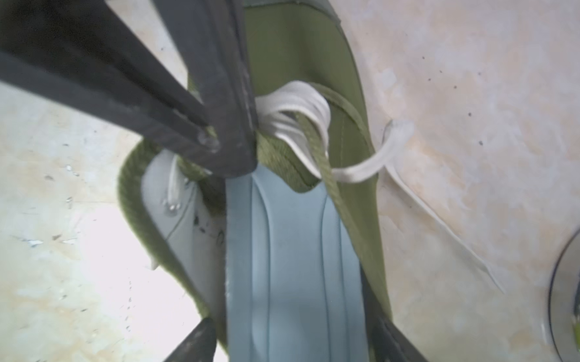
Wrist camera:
> Looking at this photo, what's the depth of the surface at (404, 100)? Use centimetres. Answer in JSON.
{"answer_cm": 17.2}
> Which is closest to the camera between the surface at (480, 204) and the surface at (200, 125)? Answer in JSON.
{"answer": "surface at (200, 125)"}
> camera to the surface at (487, 202) distance pls
Use centimetres. Answer in JSON.
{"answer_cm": 16.8}
